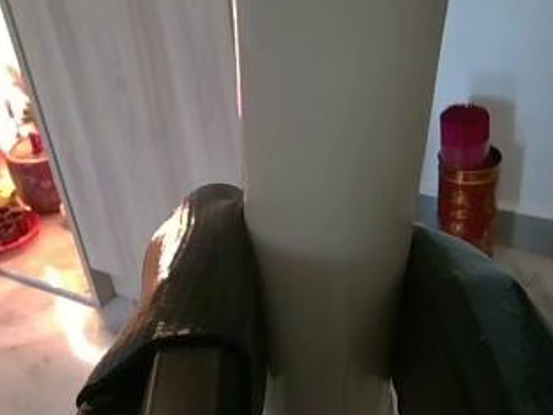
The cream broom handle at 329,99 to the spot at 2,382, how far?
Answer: In the real scene, the cream broom handle at 329,99 and the spot at 2,382 are separated by 125.6 cm, point to point.
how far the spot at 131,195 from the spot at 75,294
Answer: Between the spot at 131,195 and the spot at 75,294, the distance is 34.9 cm.
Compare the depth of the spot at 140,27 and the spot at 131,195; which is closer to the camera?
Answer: Between the spot at 140,27 and the spot at 131,195, the one more in the foreground is the spot at 140,27.
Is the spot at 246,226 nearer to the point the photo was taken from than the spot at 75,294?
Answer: Yes.
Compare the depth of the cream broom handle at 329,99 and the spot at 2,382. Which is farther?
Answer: Of the cream broom handle at 329,99 and the spot at 2,382, the one sitting further away is the spot at 2,382.
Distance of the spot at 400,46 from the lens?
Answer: Seen from the camera, the spot at 400,46 lies at a depth of 7.1 cm.
